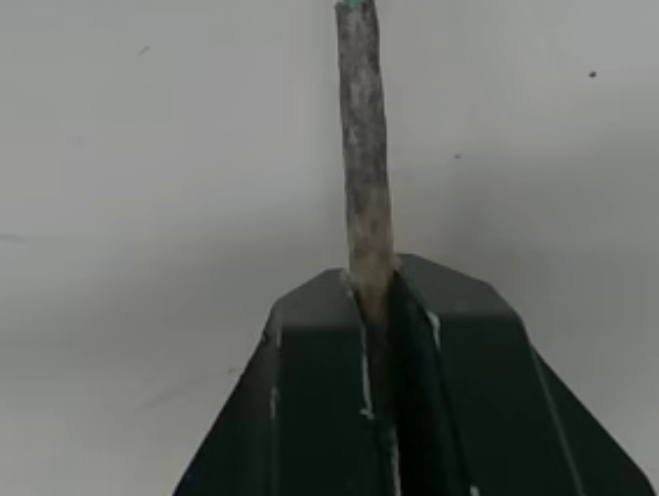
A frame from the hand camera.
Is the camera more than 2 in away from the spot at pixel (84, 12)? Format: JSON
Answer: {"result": true}
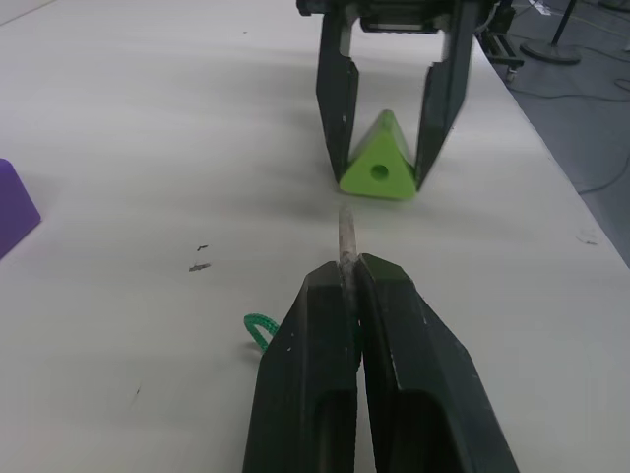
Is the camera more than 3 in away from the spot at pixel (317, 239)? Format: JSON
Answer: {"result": true}
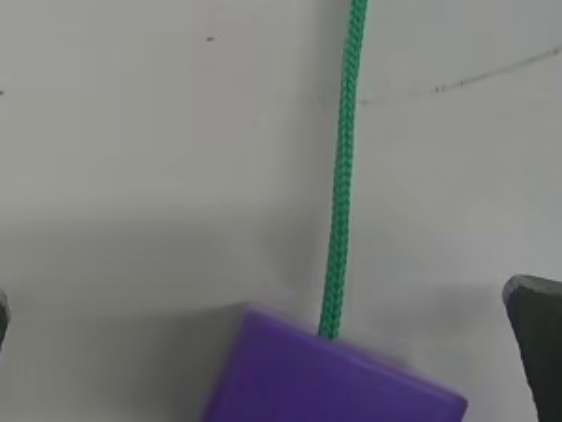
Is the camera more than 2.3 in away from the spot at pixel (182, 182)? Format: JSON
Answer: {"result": true}
